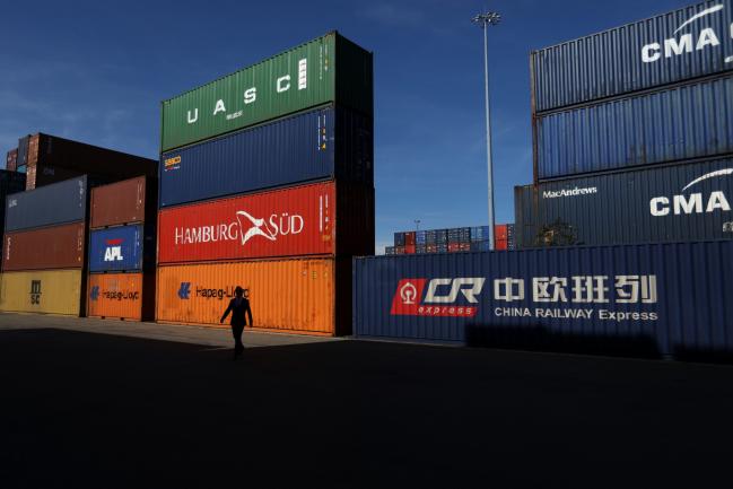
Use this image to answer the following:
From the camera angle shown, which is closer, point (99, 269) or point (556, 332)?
point (556, 332)

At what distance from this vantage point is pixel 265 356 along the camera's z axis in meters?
12.2

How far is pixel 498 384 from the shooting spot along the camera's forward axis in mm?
8625

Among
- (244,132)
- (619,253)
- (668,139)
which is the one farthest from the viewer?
(244,132)

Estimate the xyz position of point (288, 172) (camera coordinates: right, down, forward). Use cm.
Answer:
(-302, -280, 1870)

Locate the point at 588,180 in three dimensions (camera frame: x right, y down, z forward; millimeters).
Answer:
(7550, -2185, 16359)

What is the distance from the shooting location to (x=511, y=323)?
1367cm

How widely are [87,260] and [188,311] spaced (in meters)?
10.0

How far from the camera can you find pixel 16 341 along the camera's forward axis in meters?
15.7

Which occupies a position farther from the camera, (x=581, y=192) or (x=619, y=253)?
(x=581, y=192)

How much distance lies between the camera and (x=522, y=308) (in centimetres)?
1351

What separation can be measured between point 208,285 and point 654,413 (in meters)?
17.9

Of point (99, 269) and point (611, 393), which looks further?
point (99, 269)

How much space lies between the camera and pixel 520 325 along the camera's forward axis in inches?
533

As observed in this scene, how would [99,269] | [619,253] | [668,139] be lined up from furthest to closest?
[99,269] → [668,139] → [619,253]

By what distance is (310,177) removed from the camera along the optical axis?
18.0 metres

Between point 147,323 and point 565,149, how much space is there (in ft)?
65.7

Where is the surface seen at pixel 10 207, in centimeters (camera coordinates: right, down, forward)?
(-2438, -255, 3303)

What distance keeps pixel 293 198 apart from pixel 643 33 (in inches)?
524

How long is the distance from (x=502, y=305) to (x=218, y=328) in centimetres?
1236

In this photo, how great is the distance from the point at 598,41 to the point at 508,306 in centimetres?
1027

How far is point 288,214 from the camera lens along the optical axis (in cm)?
1838

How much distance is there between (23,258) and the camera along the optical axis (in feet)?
104
